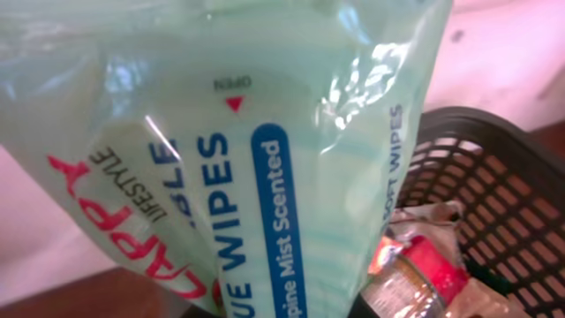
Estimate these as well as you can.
**What's the range from the camera to the red-topped packet @ (415, 283)? Round it.**
34 centimeters

**79 centimeters — is pixel (108, 296) closer than that to the camera? Yes or no?**
yes

**Depth difference? pixel (86, 246) vs. pixel (382, 272). Round it.**
10 centimeters

**Looking at this photo, what's the depth of pixel (489, 74)? Round it.**
50 centimeters

**For this image, determine the depth of pixel (451, 170). Round it.**
42 centimeters

